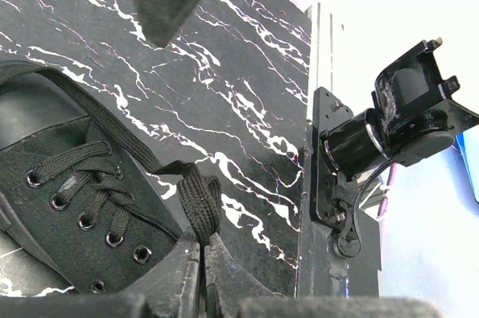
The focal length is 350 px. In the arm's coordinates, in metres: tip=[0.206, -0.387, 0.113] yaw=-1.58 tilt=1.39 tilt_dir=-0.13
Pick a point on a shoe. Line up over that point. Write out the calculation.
Shoe: at (72, 200)
Where the gripper would land: (118, 281)
Offset right in the picture: about -0.045 m
Offset up in the picture: about 0.026 m
Picture right, in the arm's axes = (cos(yaw), sin(yaw)) = (cos(-1.58), sin(-1.58)) = (-0.009, -1.000)
Picture up, in the arm's axes = (-sin(yaw), cos(yaw)) = (1.000, -0.009)
Move = offset right * picture right + offset up * picture up = -0.045 * (-0.009, -1.000) + 0.026 * (1.000, -0.009) = (0.026, 0.045) m
Target = tip + move = (0.206, -0.387) + (0.026, 0.045) = (0.232, -0.342) m
Length of the move = sqrt(0.026^2 + 0.045^2) = 0.052 m
Already lined up (within 0.02 m)? 0.052 >= 0.02, so no
